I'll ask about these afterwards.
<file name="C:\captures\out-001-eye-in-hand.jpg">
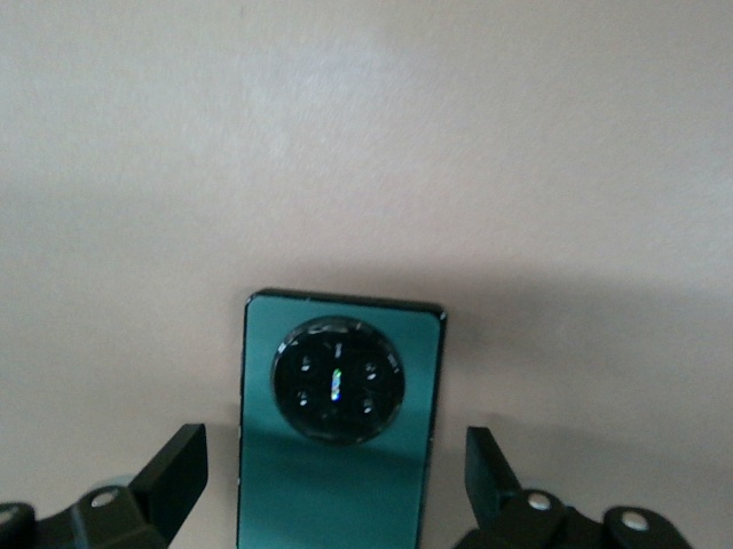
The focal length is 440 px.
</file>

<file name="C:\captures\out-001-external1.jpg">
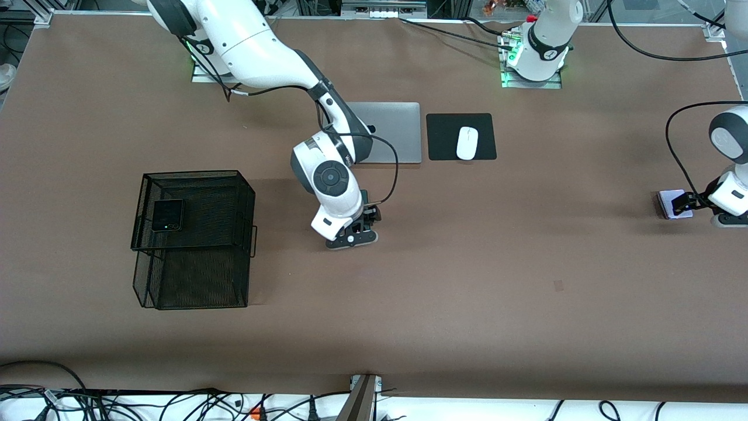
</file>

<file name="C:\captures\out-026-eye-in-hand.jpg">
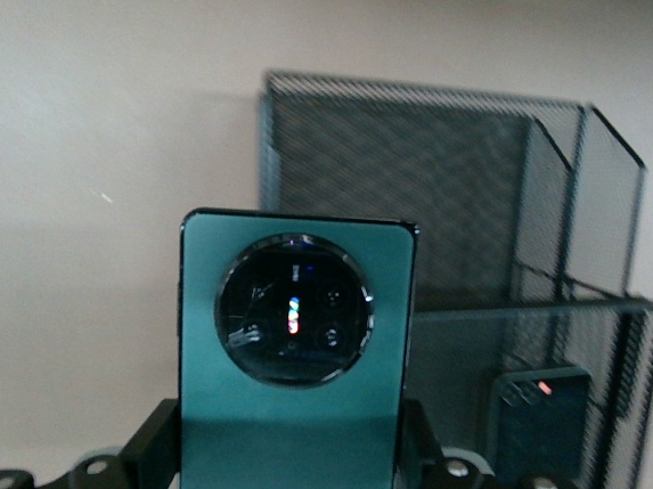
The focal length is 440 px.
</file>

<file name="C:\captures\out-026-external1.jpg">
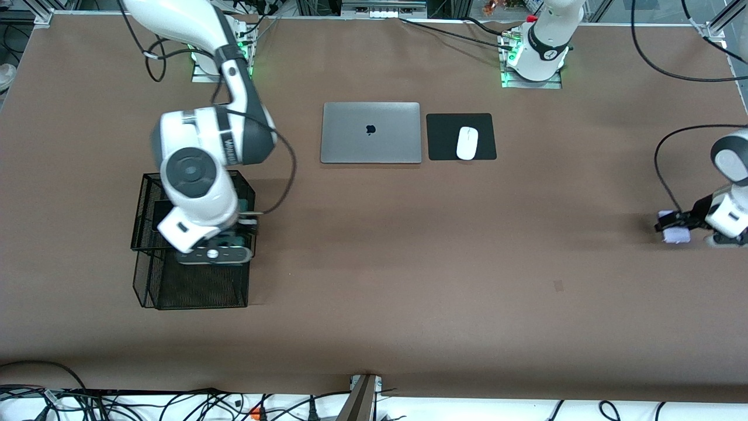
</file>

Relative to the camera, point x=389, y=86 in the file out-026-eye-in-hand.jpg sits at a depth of 36.8 cm.
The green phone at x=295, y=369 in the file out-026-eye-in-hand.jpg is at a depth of 12.9 cm.
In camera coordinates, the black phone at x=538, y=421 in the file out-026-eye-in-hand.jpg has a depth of 30.7 cm.
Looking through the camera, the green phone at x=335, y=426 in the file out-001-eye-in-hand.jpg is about 15.2 cm away.
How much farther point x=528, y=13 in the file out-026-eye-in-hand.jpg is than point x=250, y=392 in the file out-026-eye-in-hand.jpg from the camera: 25.9 cm.
